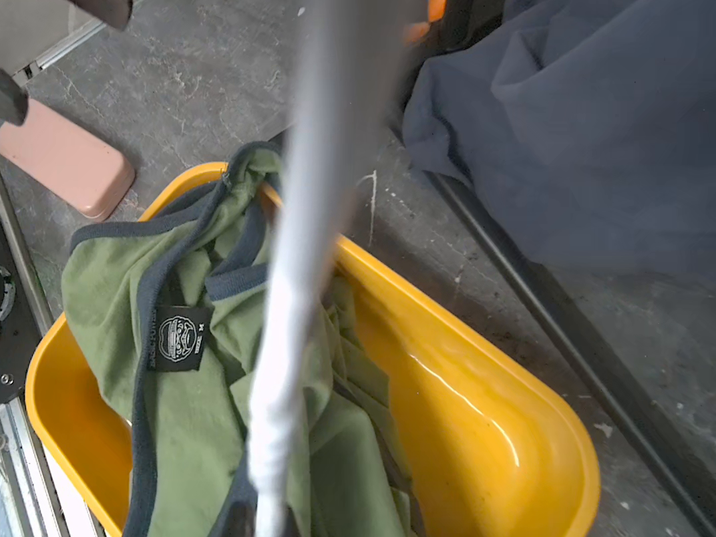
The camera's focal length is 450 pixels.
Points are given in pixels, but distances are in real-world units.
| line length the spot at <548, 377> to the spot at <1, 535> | 18.3 inches |
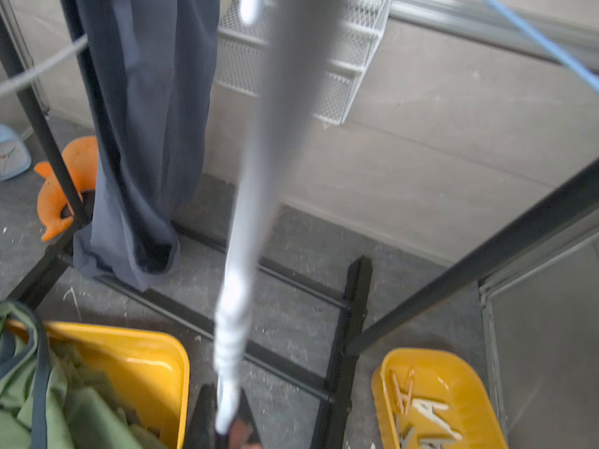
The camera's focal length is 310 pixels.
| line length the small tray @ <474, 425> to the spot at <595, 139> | 17.0 inches |
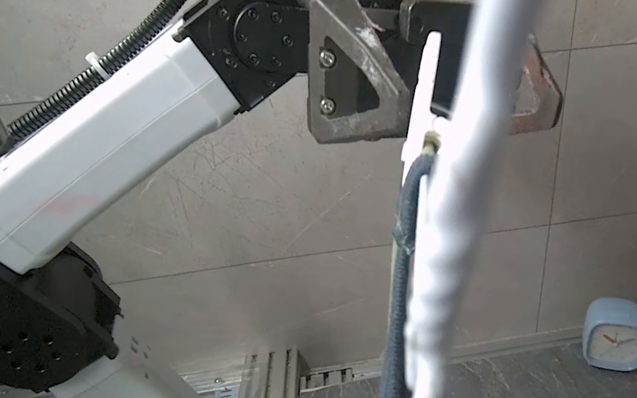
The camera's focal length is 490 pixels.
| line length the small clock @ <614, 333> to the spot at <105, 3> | 30.1 inches |
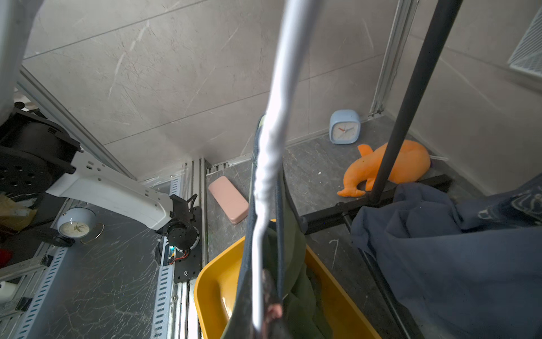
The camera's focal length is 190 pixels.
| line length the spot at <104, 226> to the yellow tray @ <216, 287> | 18.6 inches |
